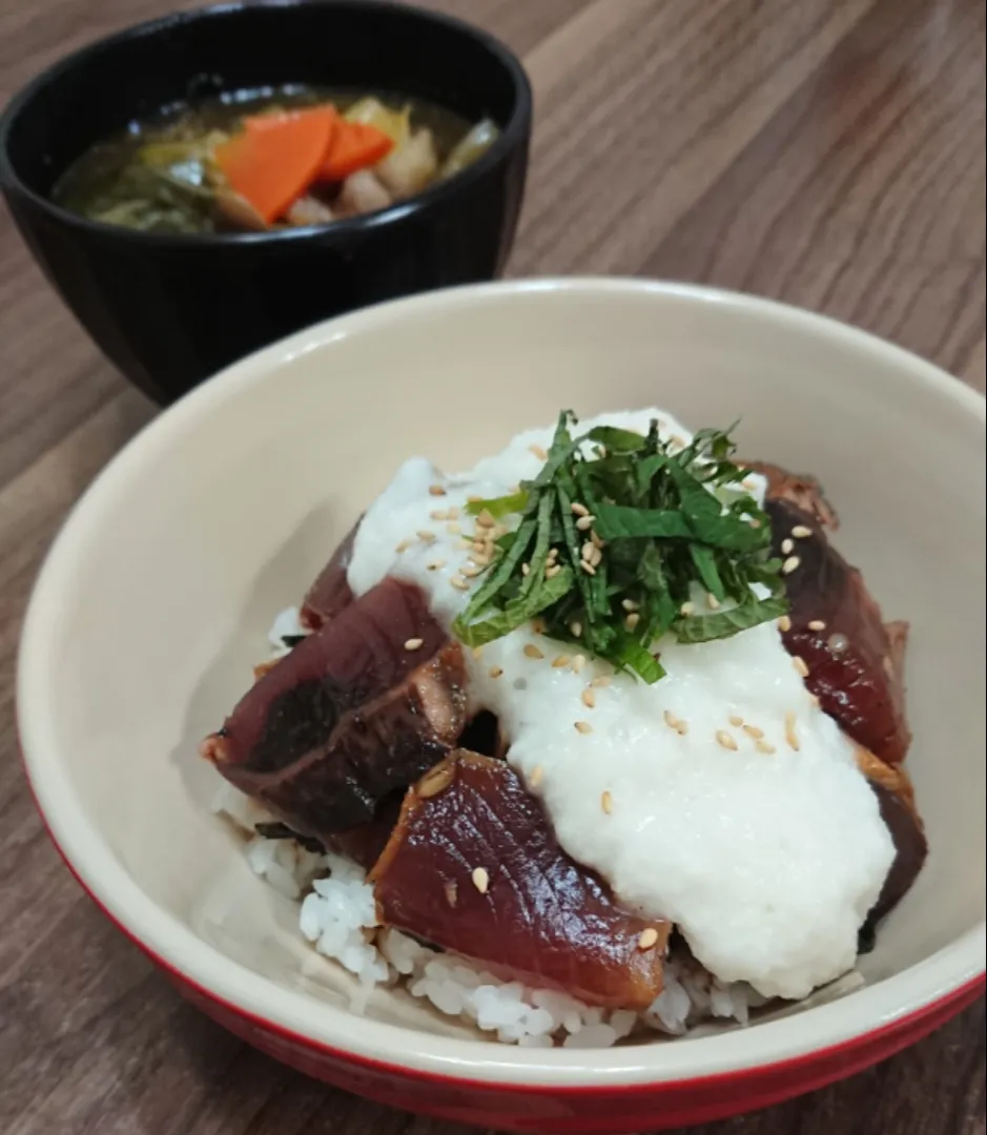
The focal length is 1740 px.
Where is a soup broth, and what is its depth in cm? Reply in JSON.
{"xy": [270, 161], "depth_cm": 37.1}
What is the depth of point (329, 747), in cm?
27.4
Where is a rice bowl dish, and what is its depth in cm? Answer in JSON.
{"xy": [582, 739], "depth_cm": 26.5}
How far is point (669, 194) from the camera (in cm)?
46.0
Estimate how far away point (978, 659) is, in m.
0.311
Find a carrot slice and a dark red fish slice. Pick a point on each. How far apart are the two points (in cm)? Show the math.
Carrot slice: at (278, 157), depth ≈ 37.1 cm
Dark red fish slice: at (511, 889), depth ≈ 26.1 cm
Offset across the image ≈ 14.4 cm
Depth offset = 37.1 - 26.1 = 11.0 cm
Straight-line distance = √(offset across the image² + depth offset²) = √(14.4² + 11.0²) = 18.1 cm
